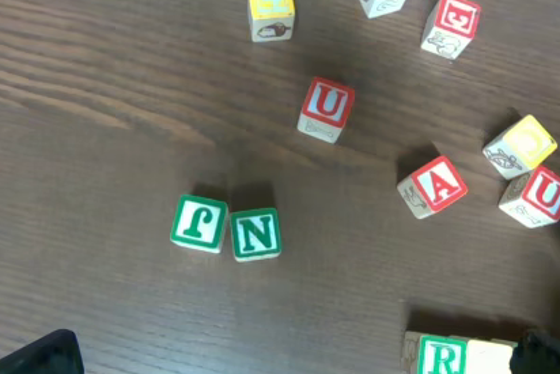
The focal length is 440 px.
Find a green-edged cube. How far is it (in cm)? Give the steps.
Position in the image: (432, 354)
Edge pixels: (403, 355), (464, 365)
Size in pixels = sqrt((464 - 403)^2 + (365 - 355)^2) = 62 px
Real size: about 3.8 cm
Distance from the camera = focal length * real size / size in pixels = 440 * 3.8 / 62 = 27.0 cm
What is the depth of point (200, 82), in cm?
32.3
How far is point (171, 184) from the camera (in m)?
0.306
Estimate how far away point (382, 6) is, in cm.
33.4
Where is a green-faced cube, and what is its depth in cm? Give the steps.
Position in the image: (200, 218)
Edge pixels: (175, 218), (223, 228)
Size in pixels = sqrt((223 - 175)^2 + (228 - 218)^2) = 49 px
Real size: about 3.0 cm
Distance from the camera = focal length * real size / size in pixels = 440 * 3.0 / 49 = 26.9 cm
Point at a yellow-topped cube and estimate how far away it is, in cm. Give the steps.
Position in the image: (269, 2)
Edge pixels: (248, 10), (294, 10)
Size in pixels = 294 - 248 = 46 px
Real size: about 3.2 cm
Distance from the camera = focal length * real size / size in pixels = 440 * 3.2 / 46 = 30.6 cm
